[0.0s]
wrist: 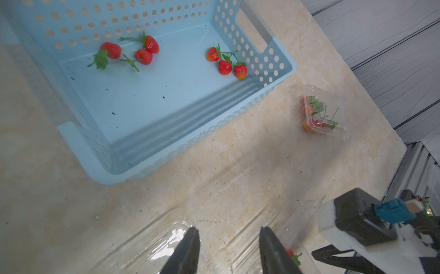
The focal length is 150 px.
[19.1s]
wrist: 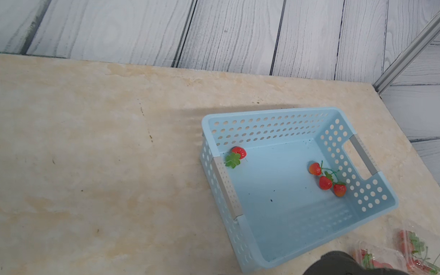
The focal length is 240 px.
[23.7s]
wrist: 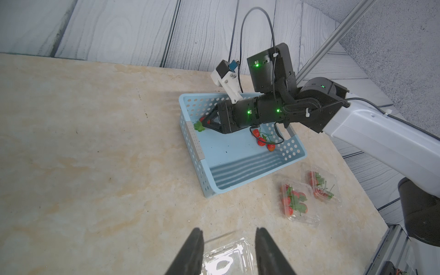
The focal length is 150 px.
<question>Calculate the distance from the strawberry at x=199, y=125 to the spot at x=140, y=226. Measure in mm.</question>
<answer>229</answer>
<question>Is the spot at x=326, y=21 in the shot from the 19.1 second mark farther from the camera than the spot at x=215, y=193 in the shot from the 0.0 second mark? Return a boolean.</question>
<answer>True</answer>
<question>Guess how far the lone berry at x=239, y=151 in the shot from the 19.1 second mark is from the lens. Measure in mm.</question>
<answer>413</answer>
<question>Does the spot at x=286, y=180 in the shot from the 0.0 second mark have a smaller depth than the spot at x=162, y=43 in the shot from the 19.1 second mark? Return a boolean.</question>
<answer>True</answer>
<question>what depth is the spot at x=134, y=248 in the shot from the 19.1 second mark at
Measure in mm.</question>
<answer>298</answer>
